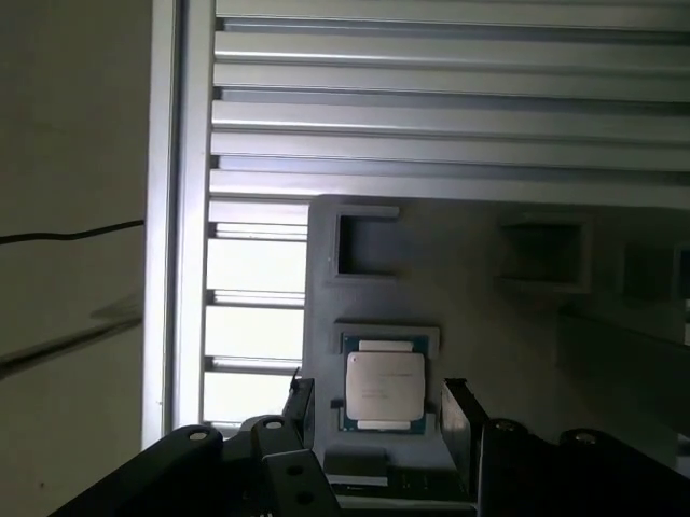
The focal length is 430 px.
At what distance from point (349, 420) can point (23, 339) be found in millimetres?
1181

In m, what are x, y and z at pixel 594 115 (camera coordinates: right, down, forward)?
(0.143, -0.085, 0.243)

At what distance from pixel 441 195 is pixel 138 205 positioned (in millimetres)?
1002

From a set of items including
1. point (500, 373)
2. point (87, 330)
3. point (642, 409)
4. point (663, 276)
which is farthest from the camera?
point (87, 330)

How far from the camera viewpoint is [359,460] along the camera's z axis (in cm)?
23.9

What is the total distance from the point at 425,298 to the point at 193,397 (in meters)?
0.149

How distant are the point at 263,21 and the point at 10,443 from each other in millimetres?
1321

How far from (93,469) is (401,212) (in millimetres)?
1220

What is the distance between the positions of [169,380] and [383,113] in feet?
0.663

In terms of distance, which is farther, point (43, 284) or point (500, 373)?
point (43, 284)

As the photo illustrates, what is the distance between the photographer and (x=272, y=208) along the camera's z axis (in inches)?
9.76

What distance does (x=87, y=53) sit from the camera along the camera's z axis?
1055 millimetres

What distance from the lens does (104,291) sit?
41.86 inches

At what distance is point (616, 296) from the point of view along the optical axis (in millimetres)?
240

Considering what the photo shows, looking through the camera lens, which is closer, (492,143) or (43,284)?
(492,143)

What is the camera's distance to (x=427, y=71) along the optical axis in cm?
24.4

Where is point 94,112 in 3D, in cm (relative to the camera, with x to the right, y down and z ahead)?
(-63.2, -38.0, 105.9)

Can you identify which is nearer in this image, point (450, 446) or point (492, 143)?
point (450, 446)

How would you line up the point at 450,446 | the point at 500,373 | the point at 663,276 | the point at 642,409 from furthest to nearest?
the point at 500,373, the point at 663,276, the point at 642,409, the point at 450,446

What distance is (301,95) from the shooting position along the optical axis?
9.70 inches

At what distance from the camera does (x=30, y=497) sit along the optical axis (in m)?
1.098

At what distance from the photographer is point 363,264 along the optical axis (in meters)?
0.241

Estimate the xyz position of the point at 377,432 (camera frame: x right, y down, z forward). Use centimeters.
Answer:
(1.8, 9.5, 24.0)
